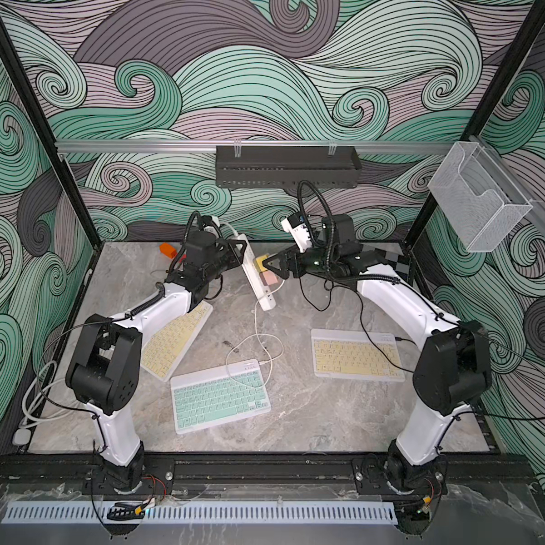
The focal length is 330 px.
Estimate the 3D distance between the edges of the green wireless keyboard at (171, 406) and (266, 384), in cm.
25.4
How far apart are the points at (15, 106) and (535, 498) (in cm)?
152.8
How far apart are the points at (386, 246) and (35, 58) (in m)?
1.213
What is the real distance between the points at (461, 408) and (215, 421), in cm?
54.1
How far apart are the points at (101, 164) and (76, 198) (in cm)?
15.5
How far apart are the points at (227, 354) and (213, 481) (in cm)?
30.8
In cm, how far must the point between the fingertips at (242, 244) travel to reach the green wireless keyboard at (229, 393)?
40.0
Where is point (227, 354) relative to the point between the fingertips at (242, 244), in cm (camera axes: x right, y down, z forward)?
-4.4, 30.9, 3.9
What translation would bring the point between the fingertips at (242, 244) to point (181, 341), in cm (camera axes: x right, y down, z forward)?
-17.2, 27.1, 2.4
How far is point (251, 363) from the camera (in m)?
0.928
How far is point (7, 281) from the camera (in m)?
0.805
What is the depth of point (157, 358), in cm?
92.8
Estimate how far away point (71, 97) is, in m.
0.883
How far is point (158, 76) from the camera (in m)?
0.844
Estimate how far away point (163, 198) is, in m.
1.153
